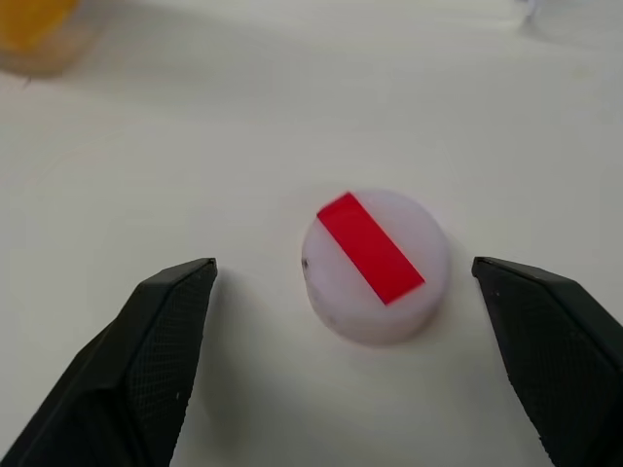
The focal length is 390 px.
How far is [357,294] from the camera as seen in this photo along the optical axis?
0.091 meters

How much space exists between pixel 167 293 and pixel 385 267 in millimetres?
50

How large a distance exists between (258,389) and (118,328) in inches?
1.70

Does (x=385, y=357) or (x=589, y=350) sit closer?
(x=589, y=350)

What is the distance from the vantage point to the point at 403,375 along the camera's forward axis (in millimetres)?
91

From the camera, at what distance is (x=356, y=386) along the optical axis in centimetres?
9.2

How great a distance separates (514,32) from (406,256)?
0.148 m

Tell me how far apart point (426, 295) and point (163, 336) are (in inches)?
2.32

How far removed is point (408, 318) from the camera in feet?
0.294

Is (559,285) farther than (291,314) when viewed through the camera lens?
No

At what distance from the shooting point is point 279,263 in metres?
0.113

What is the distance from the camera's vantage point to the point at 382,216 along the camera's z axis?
9.9 centimetres

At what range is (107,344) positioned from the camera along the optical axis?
0.200 ft

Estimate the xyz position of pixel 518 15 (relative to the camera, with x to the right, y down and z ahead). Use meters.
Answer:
(0.102, -0.106, 0.183)

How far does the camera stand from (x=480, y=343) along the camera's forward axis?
9.2 cm

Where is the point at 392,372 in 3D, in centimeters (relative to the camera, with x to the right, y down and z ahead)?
(2.1, 3.4, 9.2)

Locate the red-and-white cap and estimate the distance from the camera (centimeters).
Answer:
(375, 263), 9.3 centimeters
